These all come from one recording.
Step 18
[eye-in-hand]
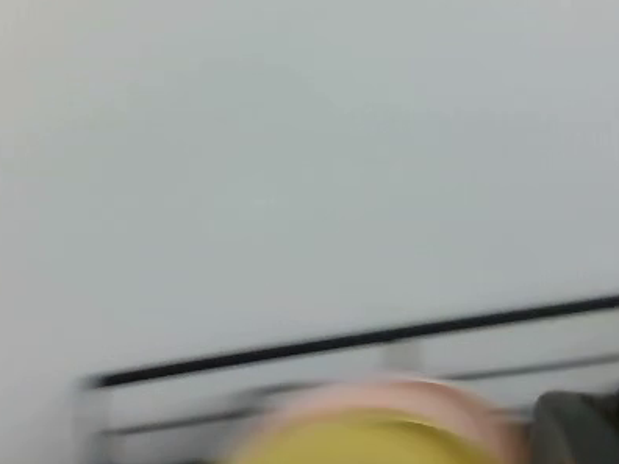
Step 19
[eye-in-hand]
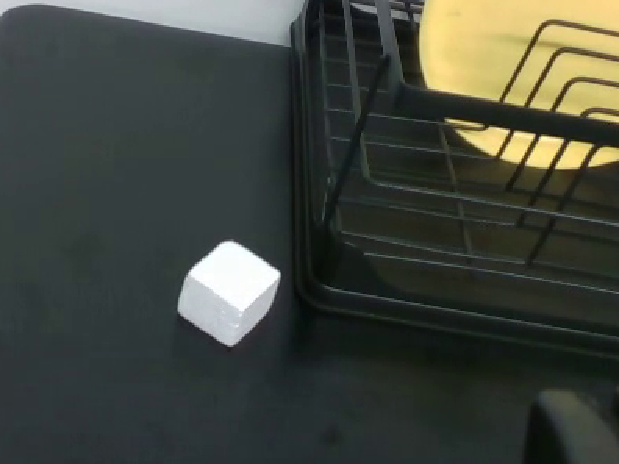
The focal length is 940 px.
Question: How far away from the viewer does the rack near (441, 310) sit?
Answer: ~49.8 centimeters

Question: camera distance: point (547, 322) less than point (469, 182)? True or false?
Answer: true

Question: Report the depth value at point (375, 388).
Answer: ~46.6 centimeters

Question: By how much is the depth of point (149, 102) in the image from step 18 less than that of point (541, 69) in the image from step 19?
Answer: 8.3 centimeters

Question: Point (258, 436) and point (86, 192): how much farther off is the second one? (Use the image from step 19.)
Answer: ~9.6 centimeters

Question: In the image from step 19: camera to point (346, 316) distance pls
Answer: ~49.7 centimeters

